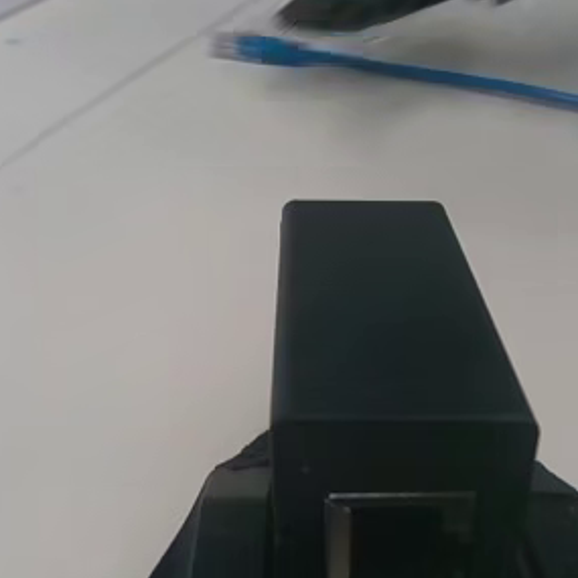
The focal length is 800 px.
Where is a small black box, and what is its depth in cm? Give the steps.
Position in the image: (404, 428)
Edges: (276, 524), (520, 524)
Size in pixels = 520 - 276 = 244 px
True size ~ 2.0 cm
Depth = focal length * true size / size in pixels = 800 * 2.0 / 244 = 6.6 cm
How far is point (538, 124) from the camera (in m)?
0.310
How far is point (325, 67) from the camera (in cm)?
33.4
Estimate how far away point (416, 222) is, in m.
0.095
